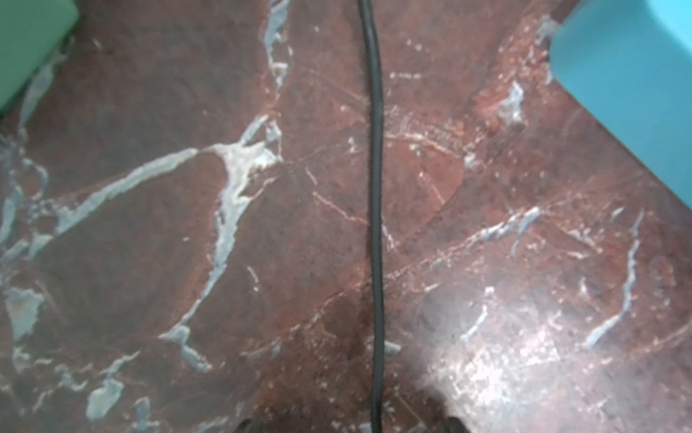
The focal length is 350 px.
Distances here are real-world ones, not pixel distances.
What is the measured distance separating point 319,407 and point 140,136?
0.278 ft

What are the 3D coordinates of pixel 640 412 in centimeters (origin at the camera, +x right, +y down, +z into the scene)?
(8.1, 5.1, 9.5)

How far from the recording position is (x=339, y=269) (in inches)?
3.78

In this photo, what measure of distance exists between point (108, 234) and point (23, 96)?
0.137 feet

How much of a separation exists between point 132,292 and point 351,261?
0.199 feet

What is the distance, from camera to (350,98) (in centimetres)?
9.6

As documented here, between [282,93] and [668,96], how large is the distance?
0.087 m

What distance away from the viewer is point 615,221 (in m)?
0.095

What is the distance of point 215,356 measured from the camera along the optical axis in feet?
0.315

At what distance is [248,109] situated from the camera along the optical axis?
9.7 cm

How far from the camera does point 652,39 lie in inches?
2.70

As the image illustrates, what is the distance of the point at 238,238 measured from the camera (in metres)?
0.096

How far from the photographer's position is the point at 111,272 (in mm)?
97

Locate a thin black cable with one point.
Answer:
(374, 190)

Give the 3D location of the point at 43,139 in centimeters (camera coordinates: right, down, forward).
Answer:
(-8.2, -1.9, 9.7)
